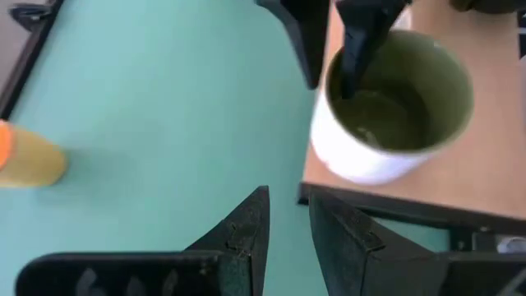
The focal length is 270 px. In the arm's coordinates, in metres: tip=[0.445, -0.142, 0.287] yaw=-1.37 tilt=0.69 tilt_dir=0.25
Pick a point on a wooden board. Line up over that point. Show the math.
Wooden board: at (460, 185)
Where the gripper would land: (282, 231)
Offset right in the picture ≈ 0.157 m
Offset up in the picture ≈ 0.029 m
Picture right, in the arm's axes = (cos(yaw), sin(yaw)) = (cos(-1.37), sin(-1.37)) = (0.199, -0.980)
Picture up, in the arm's axes = (-sin(yaw), cos(yaw)) = (0.980, 0.199)
Move = offset right × picture right + offset up × picture up = 0.157 × (0.199, -0.980) + 0.029 × (0.980, 0.199) = (0.060, -0.148) m
Target = tip + move = (0.445, -0.142) + (0.060, -0.148) = (0.505, -0.290) m
Distance to move = √(0.060² + (-0.148)²) = 0.160 m
Lined up already (within 0.02 m)? 0.160 ≥ 0.02, so no
